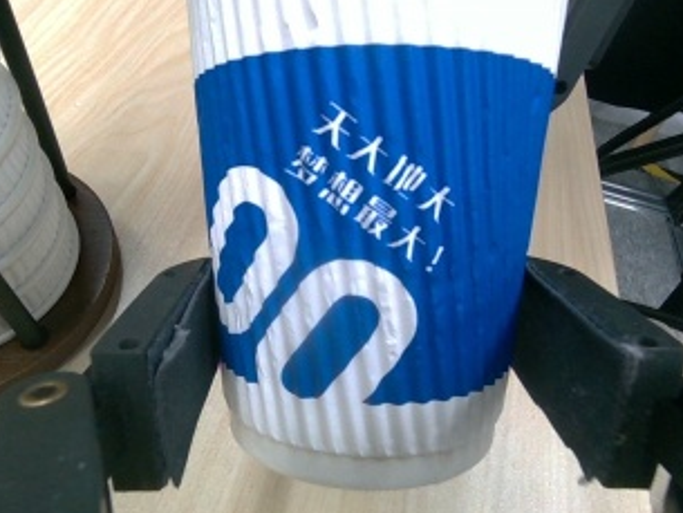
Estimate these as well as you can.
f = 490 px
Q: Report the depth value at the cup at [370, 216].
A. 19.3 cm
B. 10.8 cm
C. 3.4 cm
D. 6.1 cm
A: D
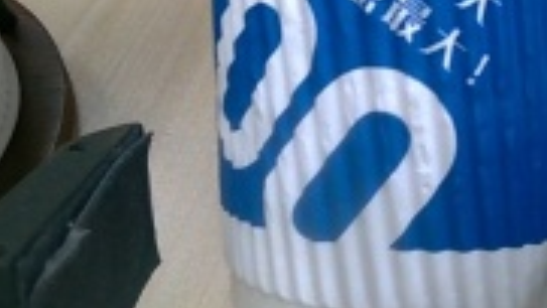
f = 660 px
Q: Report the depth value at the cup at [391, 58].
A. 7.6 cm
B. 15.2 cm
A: A
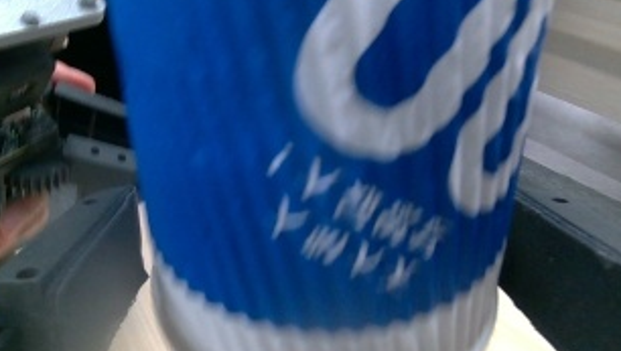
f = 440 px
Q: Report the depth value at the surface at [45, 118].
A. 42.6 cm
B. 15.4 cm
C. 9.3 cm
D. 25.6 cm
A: B
